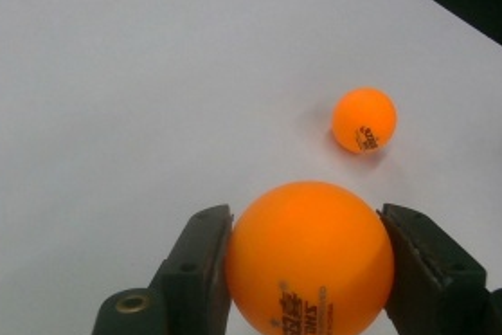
estimated 3D distance, the loose ball at pixel column 366, row 121 to the held orange ball at pixel column 310, row 263: 0.180 metres.
width of the loose ball at pixel column 366, row 121 in scene: 0.039 metres.
the loose ball at pixel column 366, row 121 depth estimate: 0.229 metres.
